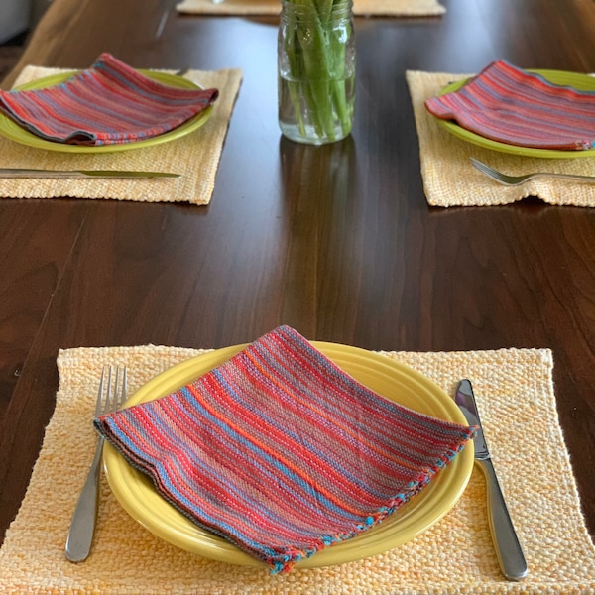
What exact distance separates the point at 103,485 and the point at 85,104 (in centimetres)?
74

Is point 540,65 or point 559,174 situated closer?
point 559,174

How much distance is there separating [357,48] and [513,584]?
1139 mm

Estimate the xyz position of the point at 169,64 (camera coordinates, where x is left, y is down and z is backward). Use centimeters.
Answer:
(22, -40, -145)

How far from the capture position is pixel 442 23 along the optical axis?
5.33 feet

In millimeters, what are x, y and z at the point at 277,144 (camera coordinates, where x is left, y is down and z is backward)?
(28, -214, -1190)

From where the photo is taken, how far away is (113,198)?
3.46ft

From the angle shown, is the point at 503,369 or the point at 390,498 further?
the point at 503,369

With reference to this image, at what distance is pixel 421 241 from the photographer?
0.98 m

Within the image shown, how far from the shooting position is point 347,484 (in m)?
0.60

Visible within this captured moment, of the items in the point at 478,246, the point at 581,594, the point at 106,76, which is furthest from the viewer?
the point at 106,76

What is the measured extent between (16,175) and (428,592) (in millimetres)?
775

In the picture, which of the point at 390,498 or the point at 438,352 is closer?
the point at 390,498

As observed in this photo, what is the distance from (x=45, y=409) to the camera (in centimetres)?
73

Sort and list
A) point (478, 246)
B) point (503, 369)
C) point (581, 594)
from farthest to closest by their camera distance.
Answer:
point (478, 246)
point (503, 369)
point (581, 594)

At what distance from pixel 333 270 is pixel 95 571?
0.45 metres

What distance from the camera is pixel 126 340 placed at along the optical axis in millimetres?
808

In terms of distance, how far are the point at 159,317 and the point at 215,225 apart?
0.20 m

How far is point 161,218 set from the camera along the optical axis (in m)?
1.02

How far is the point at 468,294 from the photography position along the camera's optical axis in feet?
2.89

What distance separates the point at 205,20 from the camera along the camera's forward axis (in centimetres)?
164

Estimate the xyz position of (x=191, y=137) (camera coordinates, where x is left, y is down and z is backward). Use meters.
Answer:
(0.15, -0.23, -1.20)

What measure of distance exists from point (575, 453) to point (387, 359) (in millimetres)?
166
